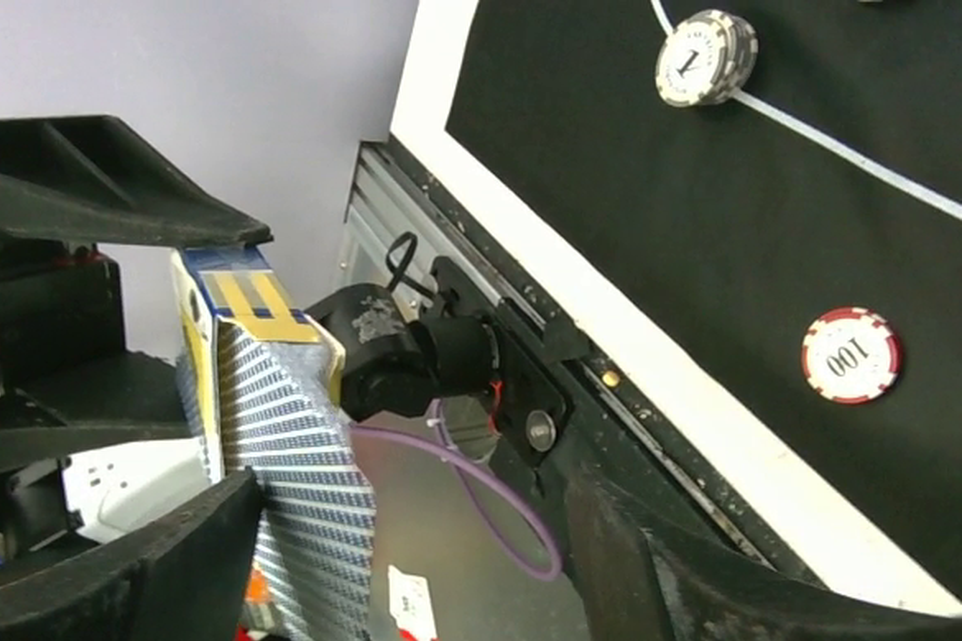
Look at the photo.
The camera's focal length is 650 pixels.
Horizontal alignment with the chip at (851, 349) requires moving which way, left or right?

right

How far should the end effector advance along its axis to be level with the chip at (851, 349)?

114 millimetres

